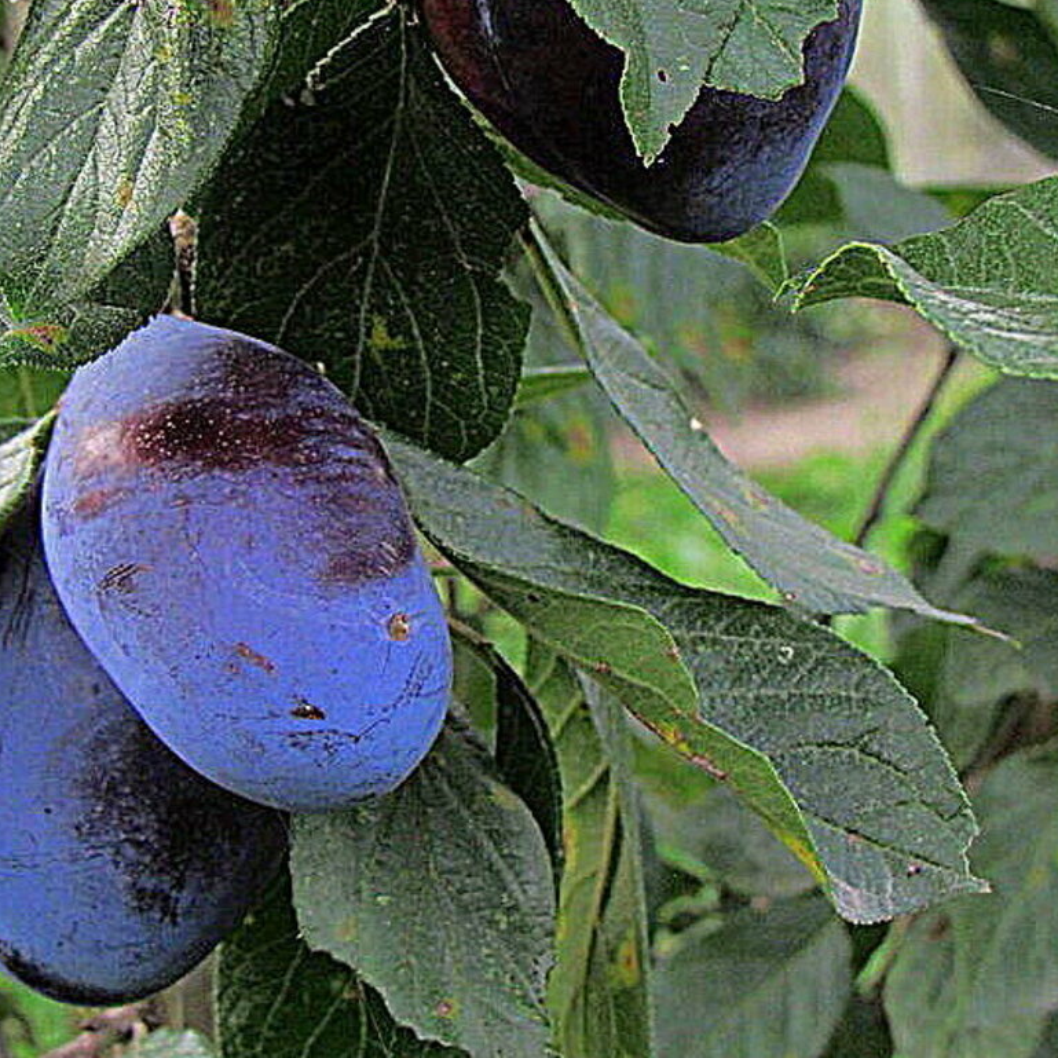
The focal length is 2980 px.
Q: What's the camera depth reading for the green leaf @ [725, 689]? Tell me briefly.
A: 29.0 cm from the camera.
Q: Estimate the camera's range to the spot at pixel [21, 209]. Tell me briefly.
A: That's 25.0 cm.
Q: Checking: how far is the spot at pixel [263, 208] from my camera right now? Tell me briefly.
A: The spot at pixel [263, 208] sits about 29.8 cm away.
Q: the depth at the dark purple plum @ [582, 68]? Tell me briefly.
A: 26.8 cm, roughly.
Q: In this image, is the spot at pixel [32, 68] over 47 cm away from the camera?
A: no
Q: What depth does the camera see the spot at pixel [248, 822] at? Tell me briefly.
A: Approximately 28.9 cm.
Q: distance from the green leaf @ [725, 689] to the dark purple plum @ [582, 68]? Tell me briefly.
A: Close to 6.4 cm.
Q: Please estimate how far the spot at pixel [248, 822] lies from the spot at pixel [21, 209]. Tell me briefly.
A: About 7.2 cm apart.
